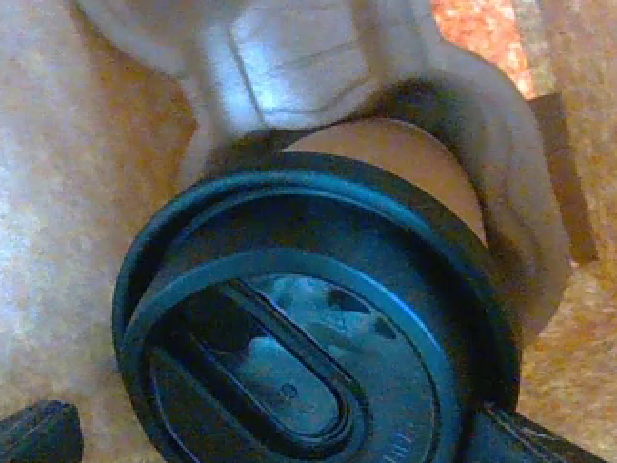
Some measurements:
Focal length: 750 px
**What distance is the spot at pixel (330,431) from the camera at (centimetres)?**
~14.2 centimetres

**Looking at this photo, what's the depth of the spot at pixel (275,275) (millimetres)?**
~131 millimetres

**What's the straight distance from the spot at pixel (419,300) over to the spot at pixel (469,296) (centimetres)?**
~1.5 centimetres

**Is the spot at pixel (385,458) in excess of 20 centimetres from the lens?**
no

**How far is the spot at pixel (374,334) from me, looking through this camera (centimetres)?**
~13.1 centimetres

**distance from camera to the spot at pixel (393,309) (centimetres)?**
~12.5 centimetres

